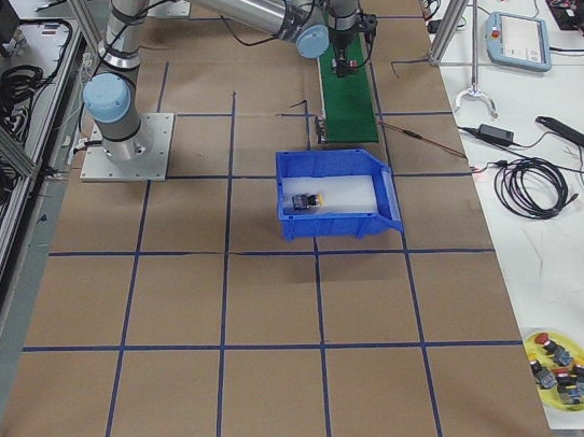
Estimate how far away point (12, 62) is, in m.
2.35
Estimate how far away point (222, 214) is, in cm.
111.8
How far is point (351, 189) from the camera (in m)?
1.12
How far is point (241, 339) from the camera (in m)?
0.95
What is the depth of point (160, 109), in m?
1.31
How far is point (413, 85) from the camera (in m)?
1.35
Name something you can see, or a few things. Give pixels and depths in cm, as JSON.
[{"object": "yellow push button", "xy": [300, 201], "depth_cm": 107.3}, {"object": "yellow plate of buttons", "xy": [565, 367], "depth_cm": 96.1}, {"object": "coiled black cable", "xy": [534, 187], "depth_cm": 123.8}, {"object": "teach pendant", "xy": [512, 40], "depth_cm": 152.7}, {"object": "red black wire pair", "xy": [403, 130], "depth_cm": 125.9}, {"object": "black power adapter", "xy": [501, 136], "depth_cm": 131.6}]
